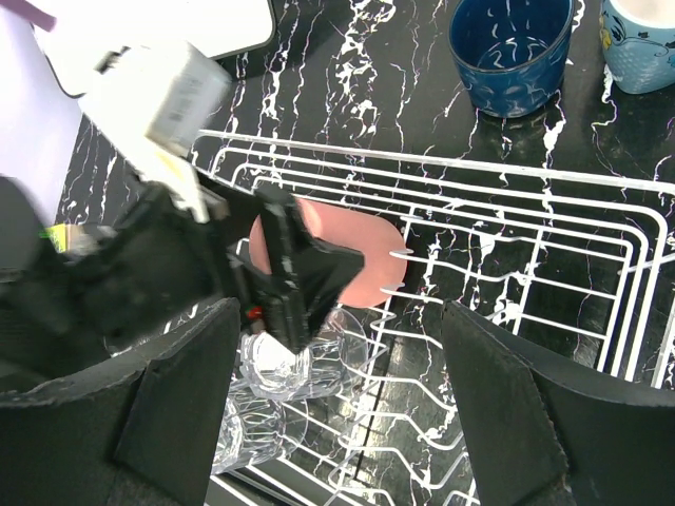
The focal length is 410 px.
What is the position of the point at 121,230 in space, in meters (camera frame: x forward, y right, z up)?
(0.194, -0.104, 0.013)

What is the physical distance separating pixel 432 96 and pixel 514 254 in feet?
0.59

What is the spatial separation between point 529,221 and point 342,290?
191mm

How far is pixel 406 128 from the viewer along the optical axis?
42.1 cm

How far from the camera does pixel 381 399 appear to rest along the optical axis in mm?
388

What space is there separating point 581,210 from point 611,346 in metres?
0.11

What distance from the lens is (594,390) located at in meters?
0.07

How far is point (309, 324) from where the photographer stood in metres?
0.25

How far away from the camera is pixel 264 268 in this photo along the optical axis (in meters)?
0.22

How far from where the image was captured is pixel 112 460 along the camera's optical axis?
69 mm

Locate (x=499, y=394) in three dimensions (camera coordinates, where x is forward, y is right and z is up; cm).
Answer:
(9.3, 3.6, -3.1)

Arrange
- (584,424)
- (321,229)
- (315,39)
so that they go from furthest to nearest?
(315,39)
(321,229)
(584,424)

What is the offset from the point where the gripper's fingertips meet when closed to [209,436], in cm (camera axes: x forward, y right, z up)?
(-3.1, -3.6, -3.2)

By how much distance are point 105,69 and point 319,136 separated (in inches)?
12.23

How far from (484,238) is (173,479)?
0.33 m

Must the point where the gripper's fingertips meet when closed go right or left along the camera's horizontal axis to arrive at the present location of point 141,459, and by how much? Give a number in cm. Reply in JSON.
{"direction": "left", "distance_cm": 3.7}

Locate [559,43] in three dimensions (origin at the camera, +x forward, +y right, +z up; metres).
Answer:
(0.291, 0.155, 0.152)

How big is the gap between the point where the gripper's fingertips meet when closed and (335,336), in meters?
0.21

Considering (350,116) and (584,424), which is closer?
(584,424)

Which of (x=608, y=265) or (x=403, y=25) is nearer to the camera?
(x=608, y=265)

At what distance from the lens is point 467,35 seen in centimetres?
34.8

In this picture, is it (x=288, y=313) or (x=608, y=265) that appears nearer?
(x=288, y=313)

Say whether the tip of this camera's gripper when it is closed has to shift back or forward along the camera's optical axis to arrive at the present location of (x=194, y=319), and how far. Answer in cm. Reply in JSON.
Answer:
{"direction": "back", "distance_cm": 2.9}

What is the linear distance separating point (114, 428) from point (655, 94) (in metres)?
0.42

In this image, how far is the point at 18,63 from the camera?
2.066 ft

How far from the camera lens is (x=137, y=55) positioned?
0.16 meters

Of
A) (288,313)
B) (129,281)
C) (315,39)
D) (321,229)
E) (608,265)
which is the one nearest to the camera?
(129,281)
